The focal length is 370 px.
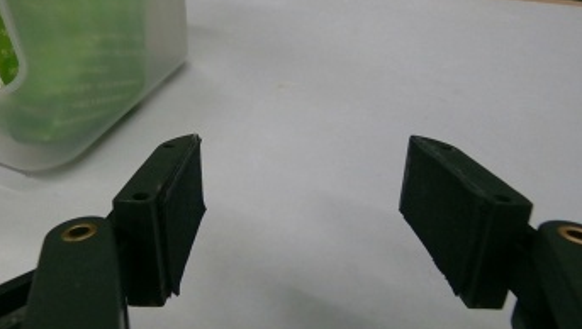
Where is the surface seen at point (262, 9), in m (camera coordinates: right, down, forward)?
(-0.025, -0.133, 0.308)

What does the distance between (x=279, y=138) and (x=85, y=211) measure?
95mm

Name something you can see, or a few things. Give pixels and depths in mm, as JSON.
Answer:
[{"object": "bin", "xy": [94, 55], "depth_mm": 155}]

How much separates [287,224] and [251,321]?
4.1 cm

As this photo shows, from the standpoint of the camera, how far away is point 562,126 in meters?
0.201

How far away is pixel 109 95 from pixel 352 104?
12.8 cm

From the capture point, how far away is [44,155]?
0.506ft

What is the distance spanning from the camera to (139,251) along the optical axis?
0.070 metres

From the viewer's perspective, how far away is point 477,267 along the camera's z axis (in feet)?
0.251

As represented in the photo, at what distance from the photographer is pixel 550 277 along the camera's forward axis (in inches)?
2.47

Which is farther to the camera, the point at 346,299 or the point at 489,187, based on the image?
the point at 346,299

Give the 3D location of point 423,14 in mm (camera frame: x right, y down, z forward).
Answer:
(108, -124, 303)

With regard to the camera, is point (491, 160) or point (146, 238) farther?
point (491, 160)

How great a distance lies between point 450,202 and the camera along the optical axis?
0.276ft

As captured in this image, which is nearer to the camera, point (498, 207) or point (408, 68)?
point (498, 207)

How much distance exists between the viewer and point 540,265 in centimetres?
6.7

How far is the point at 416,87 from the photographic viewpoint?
0.224 metres

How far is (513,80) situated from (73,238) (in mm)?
252
